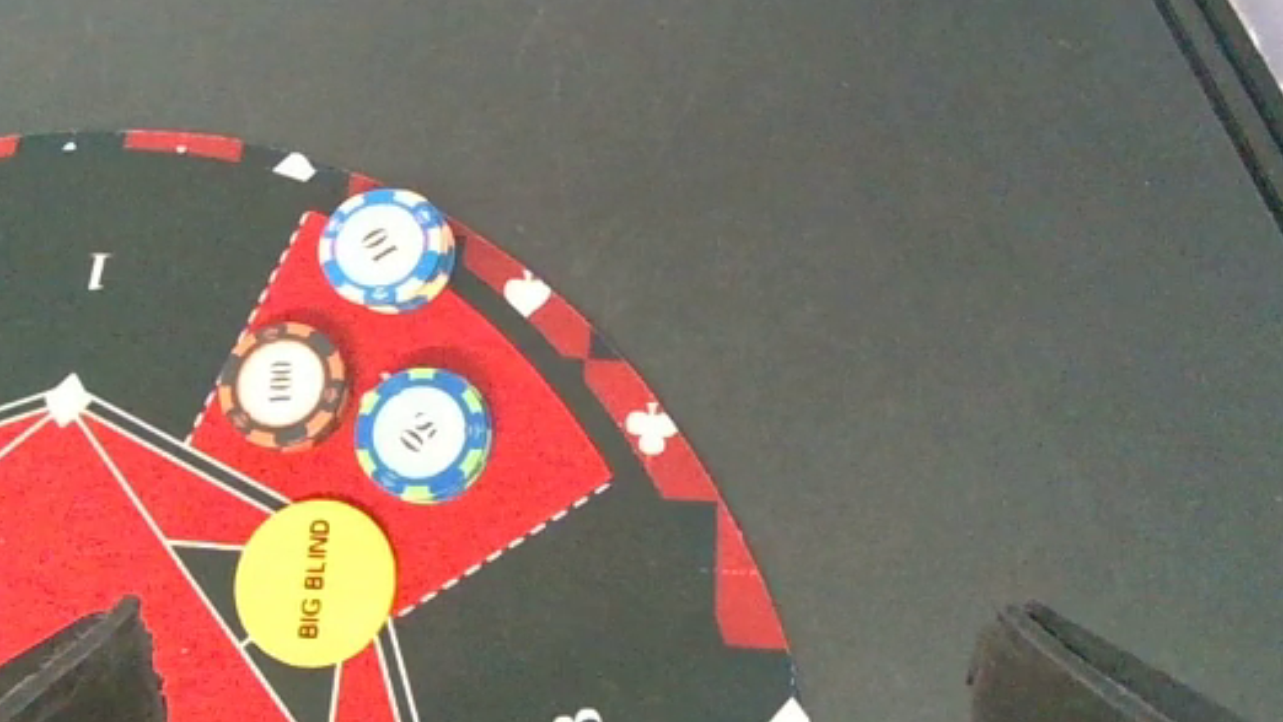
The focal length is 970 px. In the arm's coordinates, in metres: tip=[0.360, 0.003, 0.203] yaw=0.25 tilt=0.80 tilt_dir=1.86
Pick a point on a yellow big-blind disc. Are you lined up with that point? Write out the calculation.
Yellow big-blind disc: pixel (318, 575)
Going straight down, the gripper lands at: (587, 669)
Gap right in the image: about -0.080 m
Gap up in the image: about 0.027 m
Image right, in the arm's axes = (cos(yaw), sin(yaw)) = (cos(0.25), sin(0.25)) = (0.969, 0.247)
Image up, in the arm's axes = (-sin(yaw), cos(yaw)) = (-0.247, 0.969)
Move = gap right * image right + gap up * image up = -0.080 * (0.969, 0.247) + 0.027 * (-0.247, 0.969) = (-0.084, 0.006) m
New position = tip + move = (0.360, 0.003) + (-0.084, 0.006) = (0.276, 0.009) m
Distance to move = sqrt((-0.084)^2 + 0.006^2) = 0.084 m
Lined up (within 0.02 m)? 0.084 >= 0.02, so no
